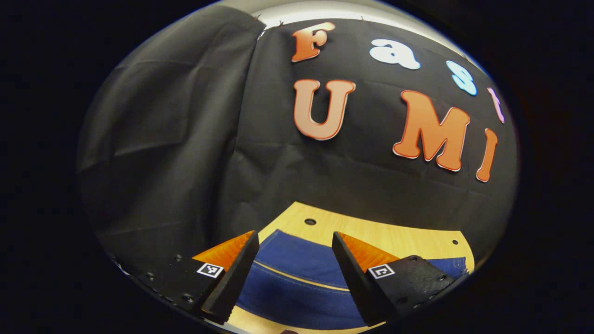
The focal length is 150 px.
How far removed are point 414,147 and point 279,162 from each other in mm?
685

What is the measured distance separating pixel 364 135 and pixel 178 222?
98.9cm

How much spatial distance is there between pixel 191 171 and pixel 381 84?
96.3 centimetres

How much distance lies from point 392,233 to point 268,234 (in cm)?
58.1

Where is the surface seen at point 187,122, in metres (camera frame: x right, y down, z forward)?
(-0.502, -0.241, 0.510)

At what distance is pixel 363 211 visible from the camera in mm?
696

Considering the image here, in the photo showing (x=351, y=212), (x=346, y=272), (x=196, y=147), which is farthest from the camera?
(x=351, y=212)

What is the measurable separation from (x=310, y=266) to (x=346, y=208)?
0.45 meters

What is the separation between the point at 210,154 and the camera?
2.107ft

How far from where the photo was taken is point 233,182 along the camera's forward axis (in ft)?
2.62

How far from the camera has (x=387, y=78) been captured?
1.401 feet

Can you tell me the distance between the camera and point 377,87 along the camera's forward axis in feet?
1.53

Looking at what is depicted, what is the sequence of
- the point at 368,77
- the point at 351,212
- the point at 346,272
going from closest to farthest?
the point at 346,272
the point at 368,77
the point at 351,212

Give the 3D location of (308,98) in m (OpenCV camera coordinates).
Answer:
(0.058, -0.393, 0.644)

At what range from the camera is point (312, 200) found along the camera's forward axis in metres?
0.82

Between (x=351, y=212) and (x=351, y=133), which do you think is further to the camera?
(x=351, y=212)

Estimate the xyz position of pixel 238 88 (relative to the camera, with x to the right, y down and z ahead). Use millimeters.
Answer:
(-339, -537, 698)

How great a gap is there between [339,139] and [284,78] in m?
0.49

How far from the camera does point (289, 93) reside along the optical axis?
683mm

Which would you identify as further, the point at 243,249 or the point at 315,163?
the point at 315,163

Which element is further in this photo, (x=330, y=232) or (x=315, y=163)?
(x=315, y=163)

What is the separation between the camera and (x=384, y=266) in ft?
0.20

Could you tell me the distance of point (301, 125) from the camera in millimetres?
703
